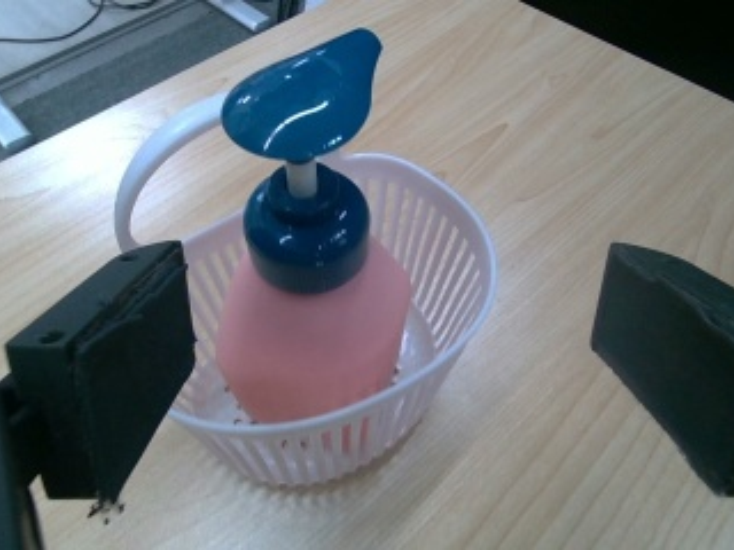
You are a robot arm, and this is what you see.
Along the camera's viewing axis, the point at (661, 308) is 3.3 inches out.
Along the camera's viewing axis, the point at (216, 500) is 8.7 inches out.
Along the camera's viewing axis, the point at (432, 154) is 13.6 inches out.
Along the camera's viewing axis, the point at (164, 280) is 3.5 inches out.
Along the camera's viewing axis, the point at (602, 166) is 13.5 inches out.
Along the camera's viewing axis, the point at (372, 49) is 4.9 inches out.
